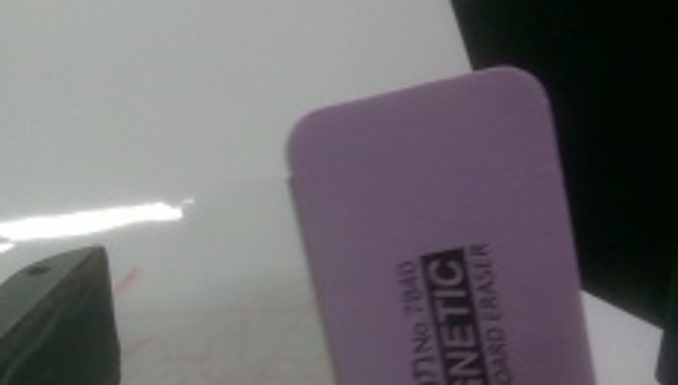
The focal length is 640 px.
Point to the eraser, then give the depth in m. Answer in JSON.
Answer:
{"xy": [438, 324], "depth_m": 0.121}

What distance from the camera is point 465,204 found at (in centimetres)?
11.9

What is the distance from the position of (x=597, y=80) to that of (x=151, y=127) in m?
1.317

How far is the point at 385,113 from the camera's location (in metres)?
0.119

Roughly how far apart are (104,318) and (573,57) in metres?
1.425

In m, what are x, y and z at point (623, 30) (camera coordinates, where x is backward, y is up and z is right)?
(-1.313, 0.323, 0.572)

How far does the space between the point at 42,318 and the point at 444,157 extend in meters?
0.074

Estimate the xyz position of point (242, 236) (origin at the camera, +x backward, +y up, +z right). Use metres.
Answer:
(-0.226, -0.016, -0.035)

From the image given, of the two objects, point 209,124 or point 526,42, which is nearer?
point 209,124

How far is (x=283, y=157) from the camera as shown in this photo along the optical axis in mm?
251

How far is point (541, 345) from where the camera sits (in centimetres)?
12.4

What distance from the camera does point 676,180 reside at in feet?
4.375

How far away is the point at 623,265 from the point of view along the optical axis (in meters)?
1.429

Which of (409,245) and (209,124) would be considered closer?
(409,245)

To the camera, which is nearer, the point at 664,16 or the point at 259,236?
the point at 259,236

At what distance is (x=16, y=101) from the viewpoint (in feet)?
0.634

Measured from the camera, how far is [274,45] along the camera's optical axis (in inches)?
10.66

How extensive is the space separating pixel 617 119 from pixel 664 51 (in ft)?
0.518
